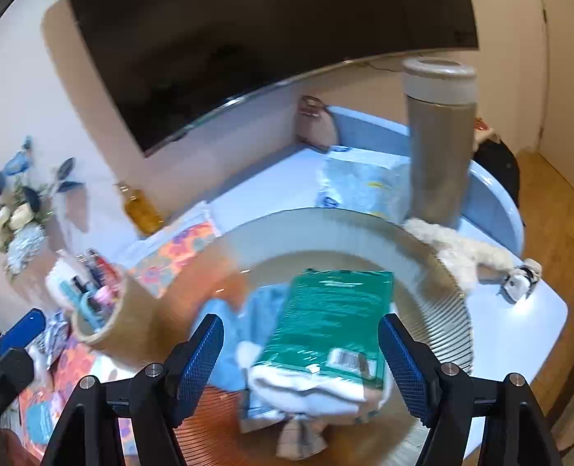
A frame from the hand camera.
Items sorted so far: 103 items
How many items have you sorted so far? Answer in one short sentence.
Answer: I have sorted 103 items so far.
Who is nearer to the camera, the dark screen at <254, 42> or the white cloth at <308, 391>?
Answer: The white cloth.
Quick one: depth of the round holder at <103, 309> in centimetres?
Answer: 18.4cm.
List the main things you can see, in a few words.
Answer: Clear tub, green pack, metal cylinder, amber bottle, dark screen, flowers
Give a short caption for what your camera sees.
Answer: Open gripper above a cluttered see-through tub
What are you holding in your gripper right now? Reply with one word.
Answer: Nothing
